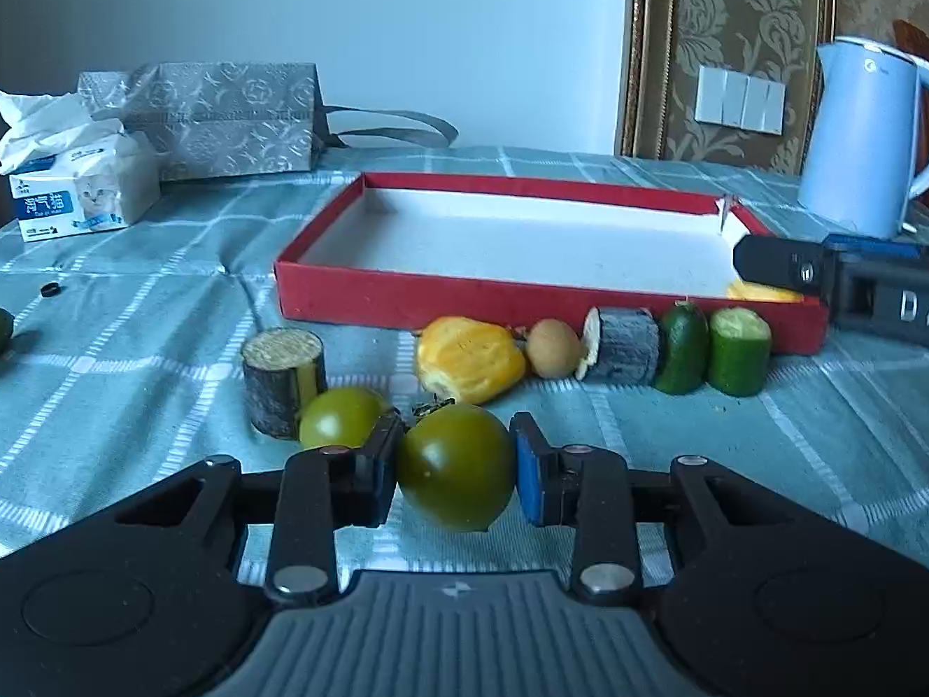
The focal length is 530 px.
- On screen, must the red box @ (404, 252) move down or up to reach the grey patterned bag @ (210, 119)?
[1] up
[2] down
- [1] up
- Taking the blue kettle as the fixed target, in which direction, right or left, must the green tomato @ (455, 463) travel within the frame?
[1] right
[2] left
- [1] right
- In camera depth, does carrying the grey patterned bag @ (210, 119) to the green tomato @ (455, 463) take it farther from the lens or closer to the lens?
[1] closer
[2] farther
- [1] closer
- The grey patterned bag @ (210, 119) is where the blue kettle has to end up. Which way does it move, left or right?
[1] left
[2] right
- [1] left
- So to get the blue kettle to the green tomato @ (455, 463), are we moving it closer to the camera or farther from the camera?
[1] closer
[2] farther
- [1] closer
